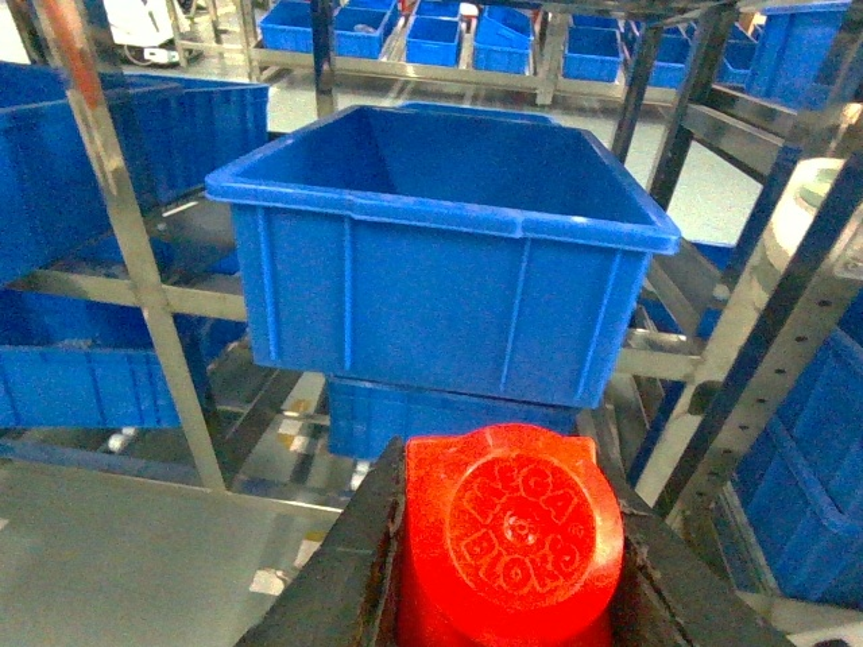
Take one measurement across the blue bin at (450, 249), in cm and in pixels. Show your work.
True size ≈ 32.4 cm
Opposite edges: (233, 220), (645, 276)
Size in pixels = sqrt((645 - 233)^2 + (276 - 220)^2) = 416 px
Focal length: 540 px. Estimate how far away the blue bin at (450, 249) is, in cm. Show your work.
Distance = focal length * true size / size in pixels = 540 * 32.4 / 416 = 42.1 cm
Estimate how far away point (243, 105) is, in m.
1.126
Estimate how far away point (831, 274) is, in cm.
56.0
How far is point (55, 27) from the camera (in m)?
0.475
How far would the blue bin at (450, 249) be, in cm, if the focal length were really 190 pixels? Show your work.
Distance = focal length * true size / size in pixels = 190 * 32.4 / 416 = 14.8 cm
